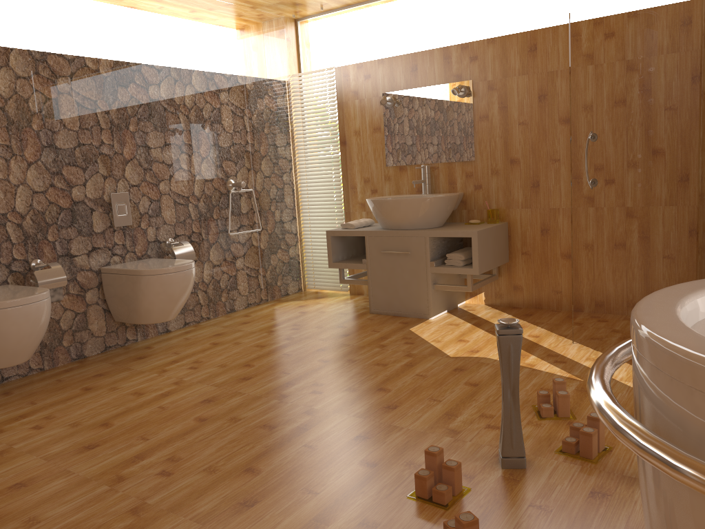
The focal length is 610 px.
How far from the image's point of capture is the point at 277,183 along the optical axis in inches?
189

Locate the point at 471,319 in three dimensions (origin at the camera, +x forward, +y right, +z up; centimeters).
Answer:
(385, 75, -35)

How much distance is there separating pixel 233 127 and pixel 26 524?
10.3 ft

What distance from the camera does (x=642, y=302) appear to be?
3.78 ft

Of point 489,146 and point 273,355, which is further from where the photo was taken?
point 489,146

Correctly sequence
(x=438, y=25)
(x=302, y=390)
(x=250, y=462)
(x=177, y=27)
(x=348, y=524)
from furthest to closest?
1. (x=438, y=25)
2. (x=177, y=27)
3. (x=302, y=390)
4. (x=250, y=462)
5. (x=348, y=524)

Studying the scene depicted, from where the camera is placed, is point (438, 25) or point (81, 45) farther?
point (438, 25)

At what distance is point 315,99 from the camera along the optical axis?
477 centimetres

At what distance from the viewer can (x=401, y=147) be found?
4.39 m

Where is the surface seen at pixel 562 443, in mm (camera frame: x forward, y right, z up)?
(2032, 700, -595)

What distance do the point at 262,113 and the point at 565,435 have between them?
336cm

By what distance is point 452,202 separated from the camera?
3.94 meters

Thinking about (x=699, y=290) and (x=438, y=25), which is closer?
(x=699, y=290)

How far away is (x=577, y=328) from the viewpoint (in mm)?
3117

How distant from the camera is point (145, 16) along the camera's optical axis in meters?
3.77

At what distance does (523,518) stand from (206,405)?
58.9 inches

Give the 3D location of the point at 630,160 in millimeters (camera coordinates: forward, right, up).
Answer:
(3069, 1397, 521)

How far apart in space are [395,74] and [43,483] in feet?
11.0

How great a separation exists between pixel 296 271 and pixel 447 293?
1458 mm

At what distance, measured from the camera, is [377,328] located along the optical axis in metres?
3.78

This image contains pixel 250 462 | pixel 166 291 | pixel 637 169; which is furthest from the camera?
pixel 166 291

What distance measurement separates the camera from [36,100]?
3.24 meters

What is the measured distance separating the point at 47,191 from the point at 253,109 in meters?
1.72
